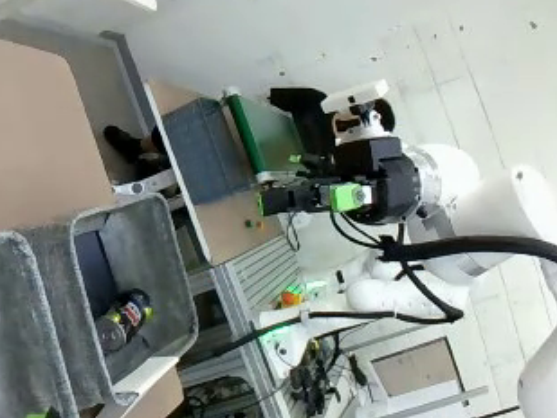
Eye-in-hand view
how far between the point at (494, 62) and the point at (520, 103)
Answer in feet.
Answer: 0.8 ft.
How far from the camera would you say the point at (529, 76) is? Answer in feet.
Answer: 10.3 ft.
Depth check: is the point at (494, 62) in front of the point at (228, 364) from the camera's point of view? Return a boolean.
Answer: False
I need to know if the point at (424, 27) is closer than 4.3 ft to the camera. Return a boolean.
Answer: False
